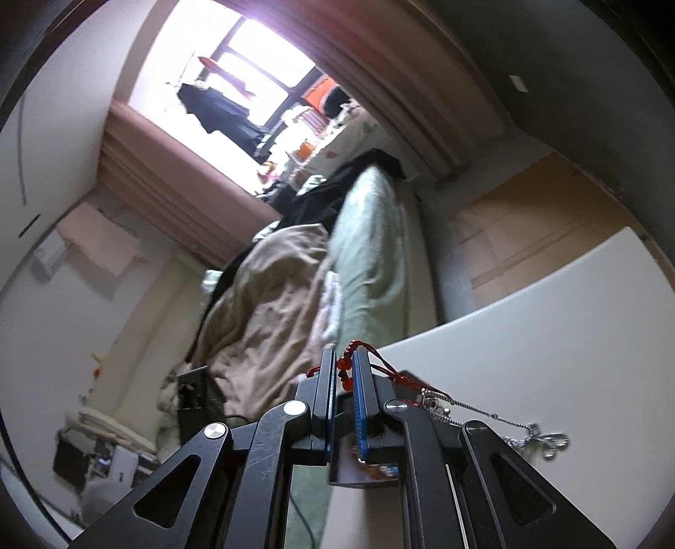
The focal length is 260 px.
Prompt: I'm trying to tell which is farther from the camera, the table located at (548, 338) or pixel (293, 294).
(A) the table located at (548, 338) (B) pixel (293, 294)
Response: B

Prompt: Which of these is closer to the viewer: pixel (557, 211) or pixel (153, 175)?
(A) pixel (153, 175) (B) pixel (557, 211)
Response: B

Prompt: please estimate depth for pixel (433, 241)
(A) 96.4 inches (B) 66.5 inches (C) 45.9 inches
Response: C

Prompt: I'd like the distance from the camera to pixel (245, 94).
(A) 58.4 inches (B) 110.9 inches
Response: A

Prompt: Which lies at a shorter distance from the camera: pixel (382, 488) or pixel (386, 238)?
(A) pixel (382, 488) (B) pixel (386, 238)
Response: A

